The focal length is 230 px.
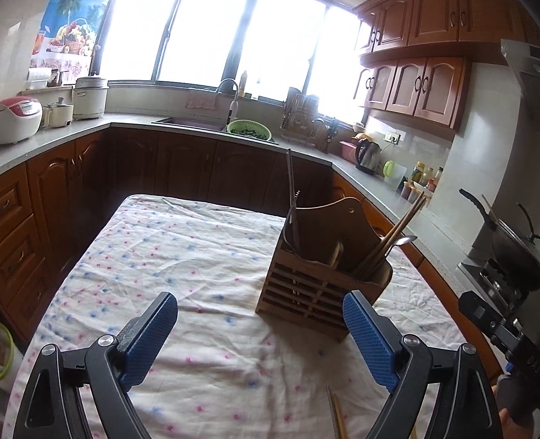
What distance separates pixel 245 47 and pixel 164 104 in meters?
0.860

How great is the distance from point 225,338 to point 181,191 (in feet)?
4.211

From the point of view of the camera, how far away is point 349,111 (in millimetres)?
1947

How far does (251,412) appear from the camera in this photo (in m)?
0.181

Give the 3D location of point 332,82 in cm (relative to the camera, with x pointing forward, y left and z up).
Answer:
(182.2, -59.4, 126.7)

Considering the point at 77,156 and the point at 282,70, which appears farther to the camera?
the point at 282,70

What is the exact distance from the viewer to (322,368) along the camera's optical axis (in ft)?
0.829

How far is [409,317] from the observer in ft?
1.242

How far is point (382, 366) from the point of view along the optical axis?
0.215ft

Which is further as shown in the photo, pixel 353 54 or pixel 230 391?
pixel 353 54

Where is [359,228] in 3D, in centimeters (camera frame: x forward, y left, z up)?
(29.7, -12.1, -1.1)

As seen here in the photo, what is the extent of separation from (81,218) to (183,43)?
1665 millimetres

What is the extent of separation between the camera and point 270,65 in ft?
5.587

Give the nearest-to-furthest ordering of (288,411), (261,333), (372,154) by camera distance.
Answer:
(288,411) → (261,333) → (372,154)

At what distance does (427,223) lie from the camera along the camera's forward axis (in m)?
0.858

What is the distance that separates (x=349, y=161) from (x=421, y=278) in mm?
1348

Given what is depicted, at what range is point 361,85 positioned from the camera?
1602 mm

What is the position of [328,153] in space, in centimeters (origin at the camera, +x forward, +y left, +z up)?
(177.7, -47.6, 53.2)

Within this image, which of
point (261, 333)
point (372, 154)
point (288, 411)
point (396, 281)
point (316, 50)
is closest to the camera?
point (288, 411)

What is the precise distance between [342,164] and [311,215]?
1309mm

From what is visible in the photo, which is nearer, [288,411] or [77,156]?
[288,411]

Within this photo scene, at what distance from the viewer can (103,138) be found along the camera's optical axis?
3.528ft

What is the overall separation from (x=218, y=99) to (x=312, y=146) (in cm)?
82.3
